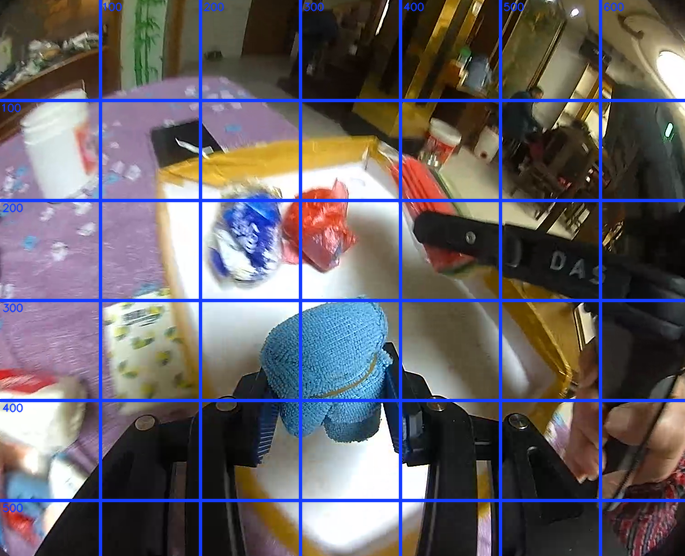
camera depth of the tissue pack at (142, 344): 12.6 cm
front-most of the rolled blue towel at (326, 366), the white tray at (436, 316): the rolled blue towel
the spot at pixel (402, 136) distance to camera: 193.2 cm
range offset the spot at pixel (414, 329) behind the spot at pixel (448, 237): 7.6 cm
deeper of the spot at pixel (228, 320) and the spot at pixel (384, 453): the spot at pixel (228, 320)
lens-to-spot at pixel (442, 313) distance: 22.0 cm
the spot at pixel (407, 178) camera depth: 16.3 cm
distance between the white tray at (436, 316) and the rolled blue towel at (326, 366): 15.6 cm
